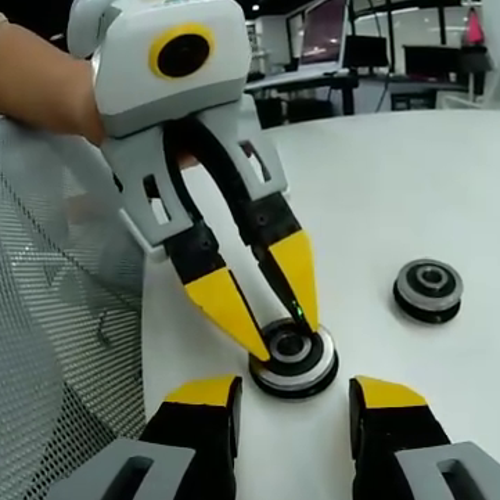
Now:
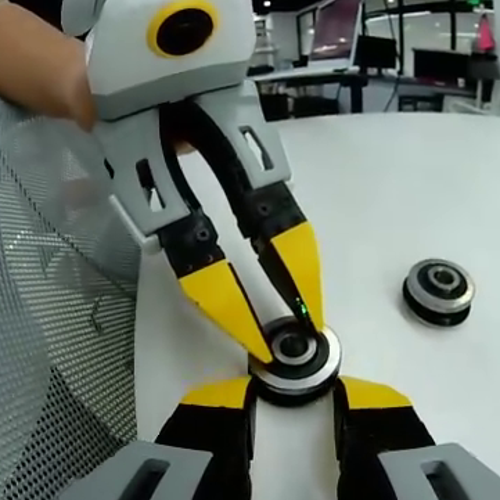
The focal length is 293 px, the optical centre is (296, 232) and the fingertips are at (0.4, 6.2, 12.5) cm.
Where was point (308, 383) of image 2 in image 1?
[304, 379]
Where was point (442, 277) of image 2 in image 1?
[430, 276]
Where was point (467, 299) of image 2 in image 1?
[456, 297]
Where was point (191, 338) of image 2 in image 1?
[198, 342]
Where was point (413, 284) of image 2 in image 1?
[402, 284]
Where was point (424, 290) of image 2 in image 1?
[413, 289]
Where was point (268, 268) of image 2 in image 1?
[267, 273]
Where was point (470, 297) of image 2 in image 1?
[458, 294]
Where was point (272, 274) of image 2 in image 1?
[271, 279]
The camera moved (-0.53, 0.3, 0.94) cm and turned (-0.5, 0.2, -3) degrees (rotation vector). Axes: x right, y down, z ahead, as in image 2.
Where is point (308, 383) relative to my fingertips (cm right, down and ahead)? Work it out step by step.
Match in image 1: (304, 379)
Lens distortion: too large to triangulate
Estimated depth ~ 10.9 cm
Right of the camera ~ 0.5 cm
Down from the camera ~ 6.2 cm
Offset = (right, down, depth) - fingertips = (0.5, 6.2, 10.9) - (0.4, 6.2, 12.5) = (0.1, 0.0, -1.6) cm
Between the fingers? yes
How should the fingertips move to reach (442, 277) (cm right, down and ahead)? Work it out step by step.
Match in image 1: (430, 276)
Lens distortion: too large to triangulate
Estimated depth ~ 15.5 cm
Right of the camera ~ 8.6 cm
Down from the camera ~ 2.7 cm
Offset = (right, down, depth) - fingertips = (8.6, 2.7, 15.5) - (0.4, 6.2, 12.5) = (8.2, -3.5, 3.0) cm
Between the fingers? no
